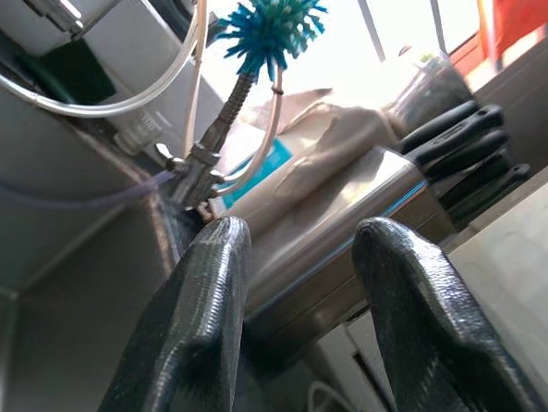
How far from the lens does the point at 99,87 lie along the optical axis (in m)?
0.40

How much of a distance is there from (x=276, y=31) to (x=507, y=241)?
1.802ft

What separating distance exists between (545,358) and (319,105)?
47.5 centimetres

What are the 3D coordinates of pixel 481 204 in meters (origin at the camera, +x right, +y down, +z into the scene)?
(0.217, -0.002, 0.380)

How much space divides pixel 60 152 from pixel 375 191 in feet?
1.07

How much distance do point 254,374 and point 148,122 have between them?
0.29 metres

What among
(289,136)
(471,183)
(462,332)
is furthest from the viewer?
(289,136)

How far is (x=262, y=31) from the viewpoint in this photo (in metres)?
0.26

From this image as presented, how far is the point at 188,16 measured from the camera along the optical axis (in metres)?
0.43

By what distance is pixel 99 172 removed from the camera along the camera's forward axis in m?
0.41

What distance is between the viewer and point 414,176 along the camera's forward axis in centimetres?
35.0

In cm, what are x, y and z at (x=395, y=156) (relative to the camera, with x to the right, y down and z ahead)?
(12.4, -5.1, 37.3)

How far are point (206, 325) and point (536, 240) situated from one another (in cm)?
68.0

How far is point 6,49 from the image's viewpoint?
336mm

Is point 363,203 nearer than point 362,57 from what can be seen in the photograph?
Yes

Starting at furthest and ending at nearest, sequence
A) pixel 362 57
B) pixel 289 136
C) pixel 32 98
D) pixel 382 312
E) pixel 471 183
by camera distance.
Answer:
pixel 362 57
pixel 289 136
pixel 471 183
pixel 32 98
pixel 382 312

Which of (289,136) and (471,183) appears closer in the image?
(471,183)

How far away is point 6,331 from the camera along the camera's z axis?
0.42m

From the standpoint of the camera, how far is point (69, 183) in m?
0.41

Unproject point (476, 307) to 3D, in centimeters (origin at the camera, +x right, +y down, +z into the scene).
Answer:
(3.4, 1.7, 6.1)

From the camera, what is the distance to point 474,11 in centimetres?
64.2

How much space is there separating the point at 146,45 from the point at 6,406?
15.54 inches

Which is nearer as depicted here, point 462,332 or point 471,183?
point 462,332
